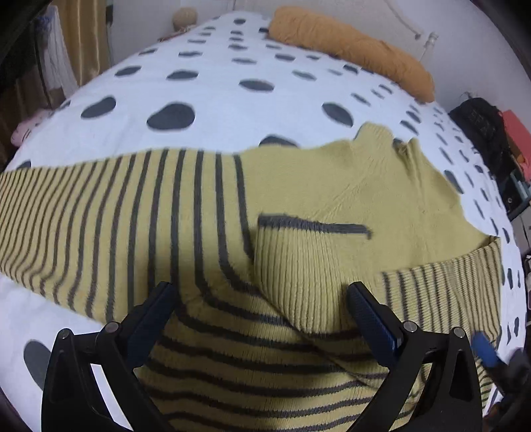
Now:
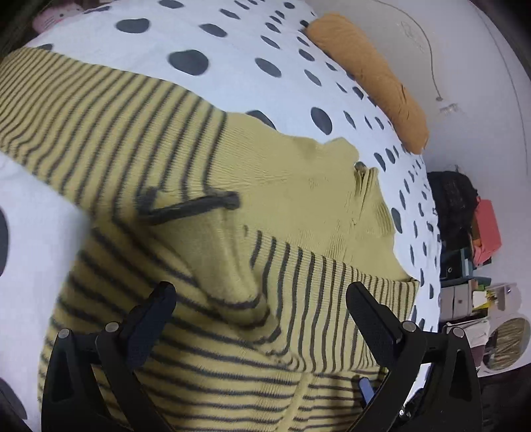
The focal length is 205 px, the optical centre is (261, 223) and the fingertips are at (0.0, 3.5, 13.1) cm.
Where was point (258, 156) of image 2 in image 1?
[294, 187]
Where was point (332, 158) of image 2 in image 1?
[369, 151]
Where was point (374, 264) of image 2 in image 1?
[455, 243]
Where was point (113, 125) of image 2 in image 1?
[118, 224]
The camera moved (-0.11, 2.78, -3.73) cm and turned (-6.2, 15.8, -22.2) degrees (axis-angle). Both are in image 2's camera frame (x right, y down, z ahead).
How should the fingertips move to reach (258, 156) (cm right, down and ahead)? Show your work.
In image 1: (294, 187)
Lens distortion: too large to triangulate
Depth ~ 21.5 cm
Right of the camera ~ -0.4 cm
Down from the camera ~ -7.4 cm
From the fingertips = (right, down, depth) - fingertips = (-0.4, -7.4, 21.5) - (0.0, 3.5, 13.1) = (-0.4, -10.9, 8.4) cm
Is that point where the fingertips would close? no
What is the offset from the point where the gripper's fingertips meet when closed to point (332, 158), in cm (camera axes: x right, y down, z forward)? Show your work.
In image 1: (369, 151)
Lens distortion: too large to triangulate
Depth ~ 29.5 cm
Right of the camera ~ 11.0 cm
Down from the camera ~ -10.2 cm
From the fingertips = (right, down, depth) - fingertips = (11.0, -10.2, 29.5) - (0.0, 3.5, 13.1) = (11.0, -13.7, 16.4) cm
Is that point where the fingertips would close? no
